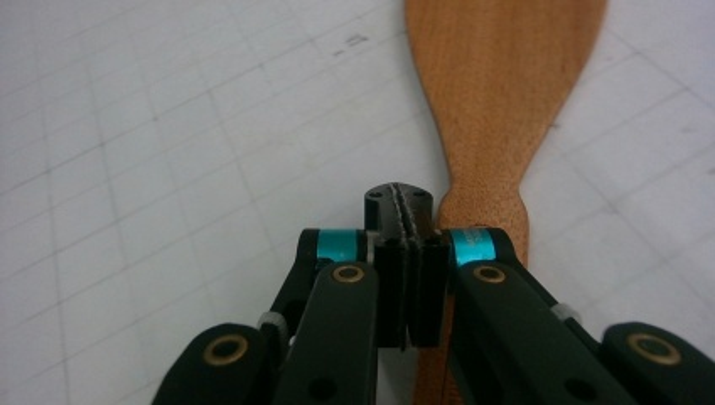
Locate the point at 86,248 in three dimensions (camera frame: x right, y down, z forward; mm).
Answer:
(-95, 16, 129)

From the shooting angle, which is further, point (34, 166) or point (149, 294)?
point (34, 166)

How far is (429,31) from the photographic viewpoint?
142mm

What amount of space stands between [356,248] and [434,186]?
0.136ft

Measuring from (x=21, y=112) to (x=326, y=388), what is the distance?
200mm

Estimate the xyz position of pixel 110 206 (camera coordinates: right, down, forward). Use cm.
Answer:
(-9.1, 0.1, 13.5)

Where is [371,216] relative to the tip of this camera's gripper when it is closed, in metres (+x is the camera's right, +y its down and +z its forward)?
(-0.005, -0.005, -0.020)

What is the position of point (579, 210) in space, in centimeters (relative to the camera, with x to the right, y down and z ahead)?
(6.4, 0.2, 10.4)

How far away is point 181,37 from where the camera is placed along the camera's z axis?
16.7cm

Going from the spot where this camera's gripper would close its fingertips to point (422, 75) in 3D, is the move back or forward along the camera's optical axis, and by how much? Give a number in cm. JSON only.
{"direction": "forward", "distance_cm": 2.2}

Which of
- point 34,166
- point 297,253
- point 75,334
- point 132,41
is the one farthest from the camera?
point 132,41

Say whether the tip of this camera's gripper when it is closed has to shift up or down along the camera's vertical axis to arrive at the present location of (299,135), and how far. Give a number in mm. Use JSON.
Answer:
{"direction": "up", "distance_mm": 33}

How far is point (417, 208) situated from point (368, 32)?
94mm

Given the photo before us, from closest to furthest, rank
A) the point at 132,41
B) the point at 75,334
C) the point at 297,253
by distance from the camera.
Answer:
the point at 297,253 < the point at 75,334 < the point at 132,41

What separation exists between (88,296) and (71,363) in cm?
2.1

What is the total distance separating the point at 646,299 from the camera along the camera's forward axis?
9.2cm

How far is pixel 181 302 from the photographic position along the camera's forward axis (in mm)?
115

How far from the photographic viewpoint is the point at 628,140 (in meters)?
0.110

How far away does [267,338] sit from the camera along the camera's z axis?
62 mm

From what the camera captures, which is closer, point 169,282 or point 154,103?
point 169,282

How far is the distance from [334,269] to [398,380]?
3.7 cm

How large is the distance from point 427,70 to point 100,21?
0.556 ft

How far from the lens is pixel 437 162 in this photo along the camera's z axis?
11.9 cm

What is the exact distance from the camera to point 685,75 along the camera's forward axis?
0.382 feet

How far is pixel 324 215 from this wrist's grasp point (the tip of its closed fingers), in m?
0.021

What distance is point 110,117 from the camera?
15.4 cm
